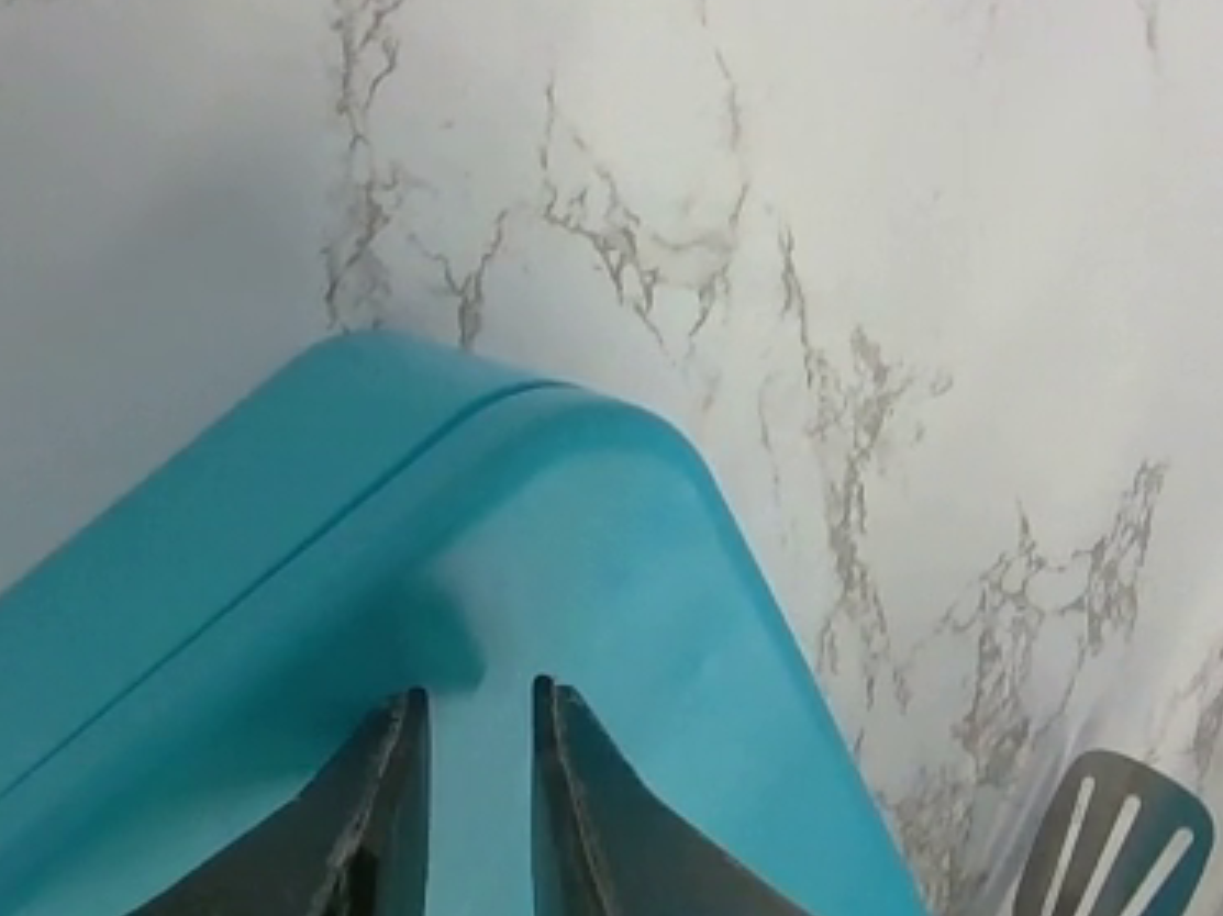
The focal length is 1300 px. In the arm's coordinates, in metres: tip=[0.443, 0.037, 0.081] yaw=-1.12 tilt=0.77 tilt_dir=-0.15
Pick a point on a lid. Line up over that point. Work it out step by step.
Lid: at (631, 621)
Spot straight below the gripper: (448, 705)
Error right in the image ≈ 0.026 m
Error up in the image ≈ 0.006 m
Image right, in the arm's axes = (cos(yaw), sin(yaw)) = (cos(-1.12), sin(-1.12)) = (0.436, -0.900)
Image up, in the arm's axes = (-sin(yaw), cos(yaw)) = (0.900, 0.436)
Move = error right × image right + error up × image up = 0.026 × (0.436, -0.900) + 0.006 × (0.900, 0.436) = (0.017, -0.021) m
New position = tip + move = (0.443, 0.037) + (0.017, -0.021) = (0.460, 0.016) m
Distance to move = √(0.017² + (-0.021)²) = 0.027 m
Lined up before the move (within 0.02 m)? 0.027 ≥ 0.02, so no
